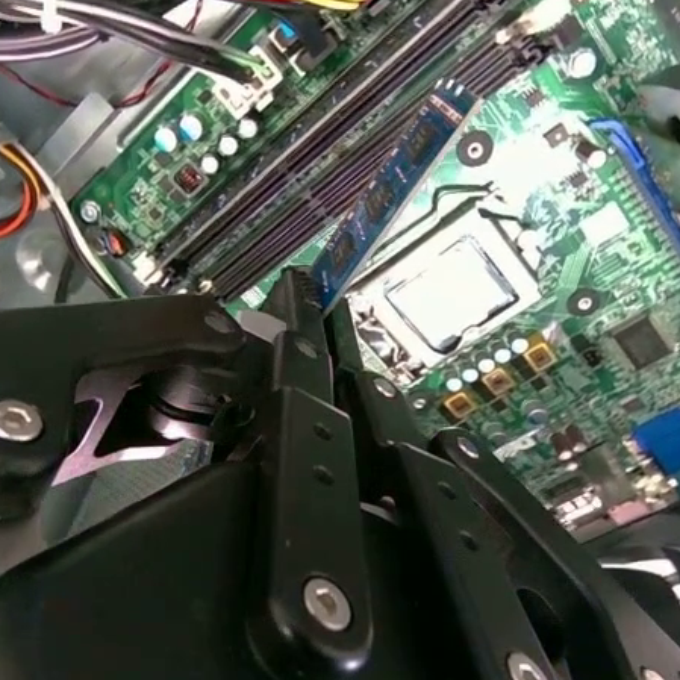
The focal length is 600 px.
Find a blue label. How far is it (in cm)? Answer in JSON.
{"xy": [402, 173], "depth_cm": 14.3}
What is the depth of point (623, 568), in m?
0.22
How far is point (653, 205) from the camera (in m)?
0.20
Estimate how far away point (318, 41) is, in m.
0.16
